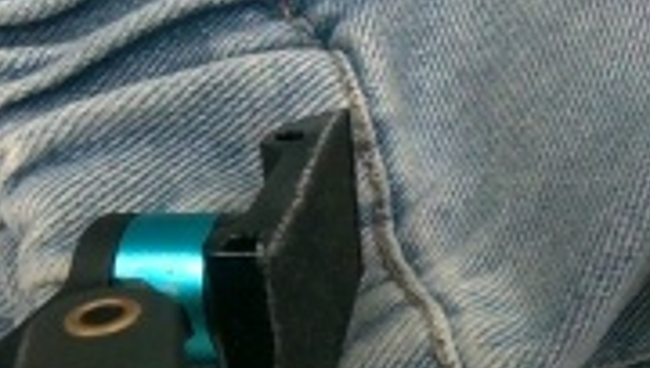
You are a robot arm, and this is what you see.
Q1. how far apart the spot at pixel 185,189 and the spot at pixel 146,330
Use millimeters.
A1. 32 mm

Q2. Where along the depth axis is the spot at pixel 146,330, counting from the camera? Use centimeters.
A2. 7.1 cm

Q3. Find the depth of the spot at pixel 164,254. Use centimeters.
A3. 8.2 cm

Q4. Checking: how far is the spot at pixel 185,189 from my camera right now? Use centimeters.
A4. 10.0 cm

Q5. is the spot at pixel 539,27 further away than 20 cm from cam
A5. no

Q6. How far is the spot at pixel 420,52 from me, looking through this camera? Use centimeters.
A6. 10.5 cm

